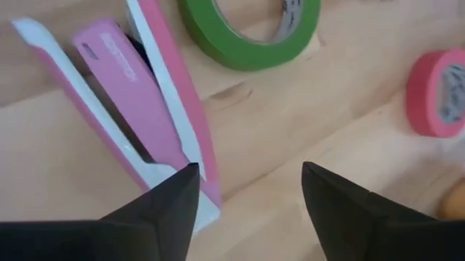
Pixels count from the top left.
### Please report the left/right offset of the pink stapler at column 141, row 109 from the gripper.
Left: 6.8 cm

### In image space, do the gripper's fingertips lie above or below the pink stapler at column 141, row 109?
Below

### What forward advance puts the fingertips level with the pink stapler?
5.0 cm

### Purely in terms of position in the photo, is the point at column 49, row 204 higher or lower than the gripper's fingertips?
Lower

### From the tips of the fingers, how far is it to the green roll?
10.9 cm

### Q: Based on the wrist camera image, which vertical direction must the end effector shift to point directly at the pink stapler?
Up

